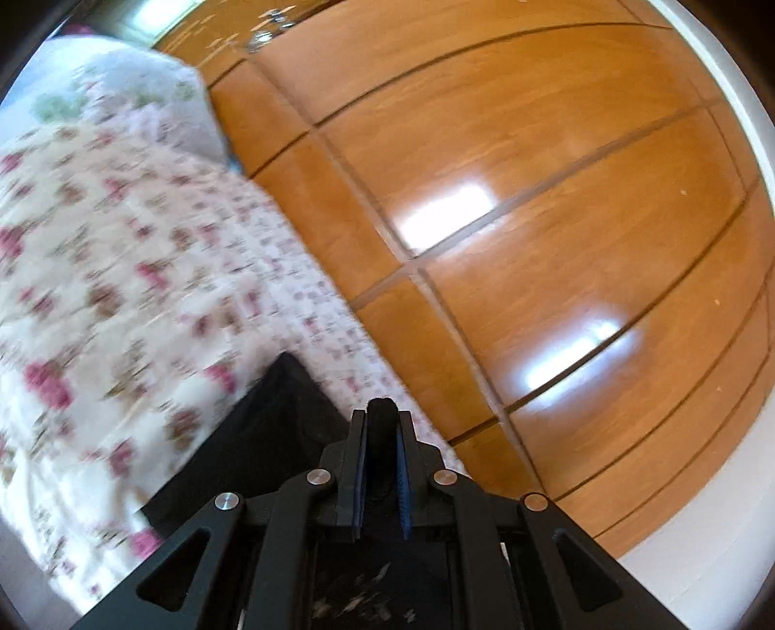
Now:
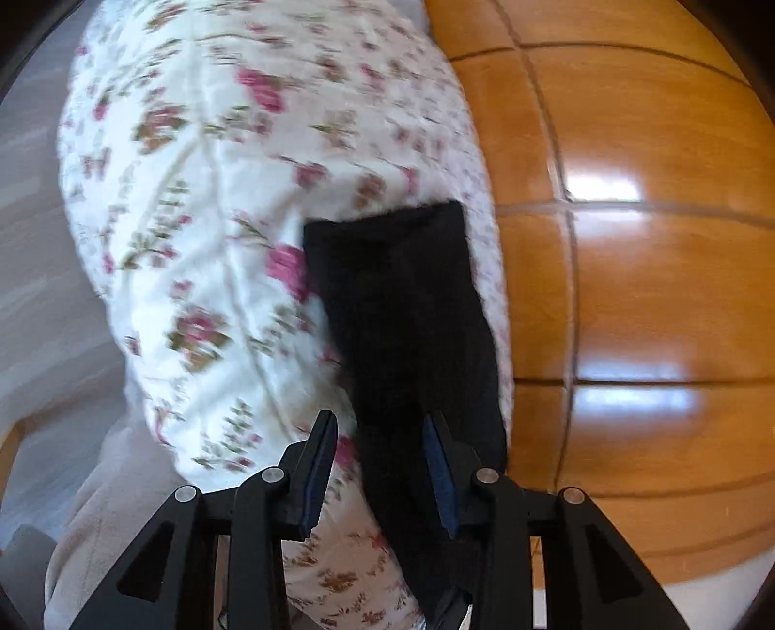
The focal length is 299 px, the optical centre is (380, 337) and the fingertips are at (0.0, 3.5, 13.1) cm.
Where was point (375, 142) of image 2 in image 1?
[175, 356]
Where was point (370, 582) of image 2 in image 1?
out of view
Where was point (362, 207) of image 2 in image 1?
[188, 445]
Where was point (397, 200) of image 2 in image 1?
[221, 407]
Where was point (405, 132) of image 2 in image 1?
[205, 318]
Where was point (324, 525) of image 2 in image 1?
out of view
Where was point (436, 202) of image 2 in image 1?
[265, 368]
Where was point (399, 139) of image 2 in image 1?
[201, 332]
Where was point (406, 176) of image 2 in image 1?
[218, 376]
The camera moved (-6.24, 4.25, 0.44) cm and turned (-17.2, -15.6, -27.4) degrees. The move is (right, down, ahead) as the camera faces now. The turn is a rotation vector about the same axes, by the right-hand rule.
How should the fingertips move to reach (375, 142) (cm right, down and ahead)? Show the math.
Same point in image 1: (175, 356)
Lens distortion: too large to triangulate
Depth by eye ≈ 16.5 cm
Right of the camera ≈ -0.3 cm
Down from the camera ≈ -12.7 cm
Offset = (right, down, depth) - fingertips = (-0.3, -12.7, 16.5) - (0.0, 3.5, 13.1) = (-0.3, -16.2, 3.4) cm
Would the fingertips close on that exact spot? no
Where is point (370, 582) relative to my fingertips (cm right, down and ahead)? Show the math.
Same point in image 1: out of view, so can't triangulate
Depth by eye ≈ 17.4 cm
Right of the camera ≈ -0.8 cm
Down from the camera ≈ 19.0 cm
Offset = (right, down, depth) - fingertips = (-0.8, 19.0, 17.4) - (0.0, 3.5, 13.1) = (-0.8, 15.5, 4.3) cm
Would the fingertips close on that exact spot? no
